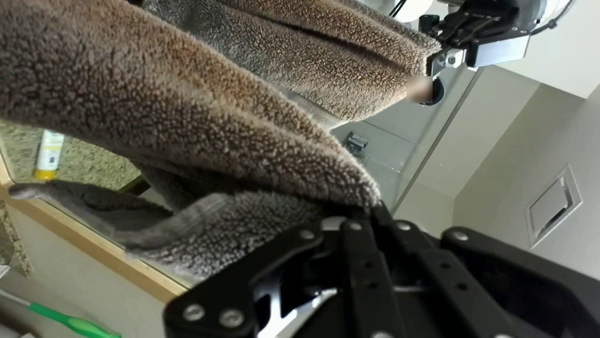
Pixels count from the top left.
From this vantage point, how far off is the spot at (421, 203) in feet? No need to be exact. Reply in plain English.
Estimated at 10 ft.
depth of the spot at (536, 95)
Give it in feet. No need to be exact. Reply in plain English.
It's about 8 ft away.
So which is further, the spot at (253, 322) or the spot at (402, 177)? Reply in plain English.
That would be the spot at (402, 177).
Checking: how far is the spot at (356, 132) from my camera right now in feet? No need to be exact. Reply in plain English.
That's 11 ft.
